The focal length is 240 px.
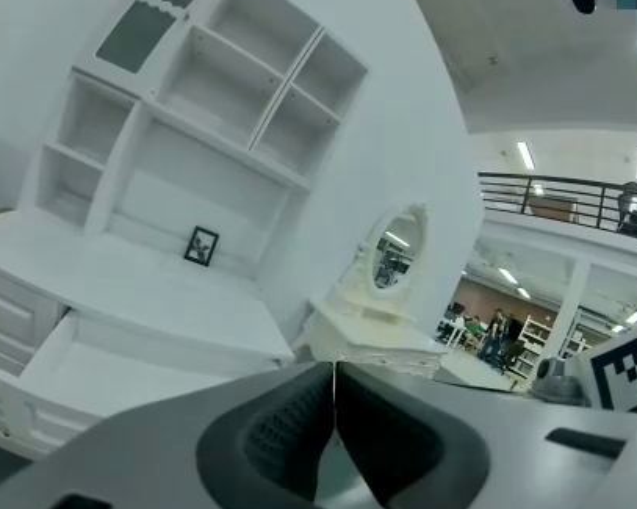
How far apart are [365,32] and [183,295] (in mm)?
1746

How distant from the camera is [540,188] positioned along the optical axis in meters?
3.538

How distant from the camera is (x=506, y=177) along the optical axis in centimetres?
408.0

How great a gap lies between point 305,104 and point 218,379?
3.632 feet

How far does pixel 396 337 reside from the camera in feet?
4.683

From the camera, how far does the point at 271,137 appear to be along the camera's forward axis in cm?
110.6

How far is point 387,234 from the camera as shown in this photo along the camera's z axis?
169.9 centimetres

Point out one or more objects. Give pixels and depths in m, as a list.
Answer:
- cabinet (149, 265): 0.815 m

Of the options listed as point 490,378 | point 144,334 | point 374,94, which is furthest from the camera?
point 490,378

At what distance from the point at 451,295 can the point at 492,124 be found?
4.085 metres

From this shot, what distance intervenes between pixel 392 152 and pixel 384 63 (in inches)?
24.02

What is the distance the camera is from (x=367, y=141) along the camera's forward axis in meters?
1.363

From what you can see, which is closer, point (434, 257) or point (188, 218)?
point (188, 218)

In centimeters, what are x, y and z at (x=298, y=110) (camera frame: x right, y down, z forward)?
(-10.5, -69.0, 103.1)

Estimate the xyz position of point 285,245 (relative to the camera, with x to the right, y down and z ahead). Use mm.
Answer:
(-145, -41, 1037)

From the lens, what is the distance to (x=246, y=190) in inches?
44.83

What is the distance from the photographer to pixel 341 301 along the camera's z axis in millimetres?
1456

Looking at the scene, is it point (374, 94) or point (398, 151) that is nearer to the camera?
point (374, 94)
